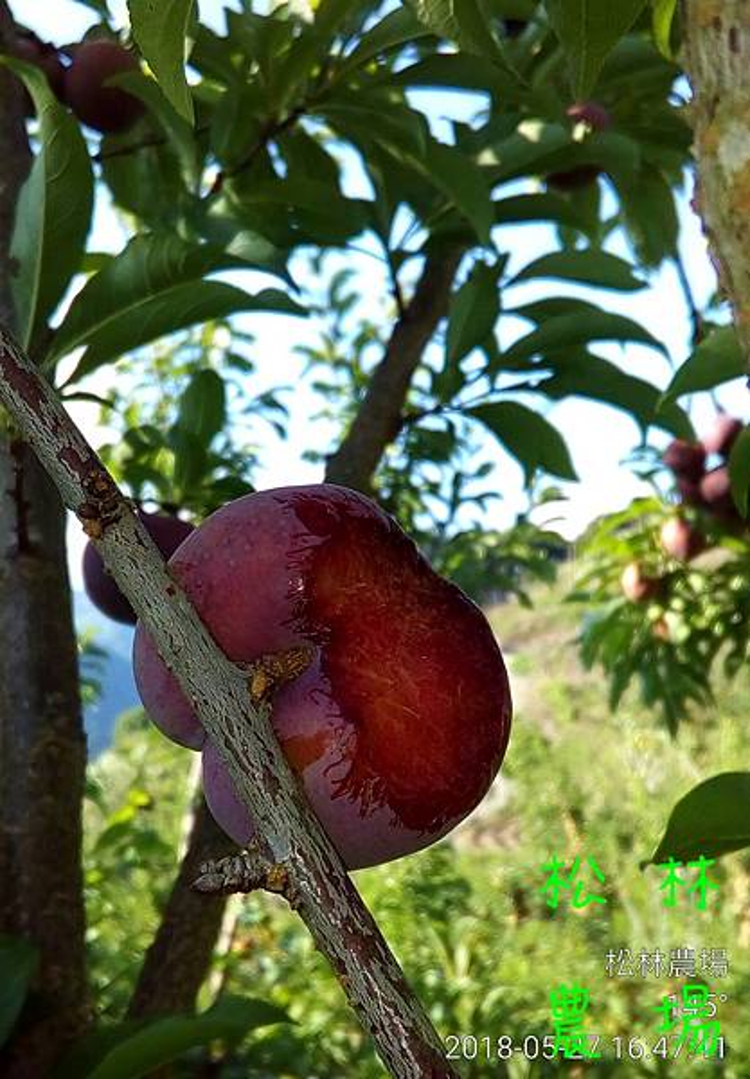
Confirm or deny: the green leaf seen at (153, 301) is wider than 1cm.
Yes.
How much distance separates the camera from the green leaf seen at (153, 301), in centimeters? Answer in a sentence.
I'd estimate 53.4cm.
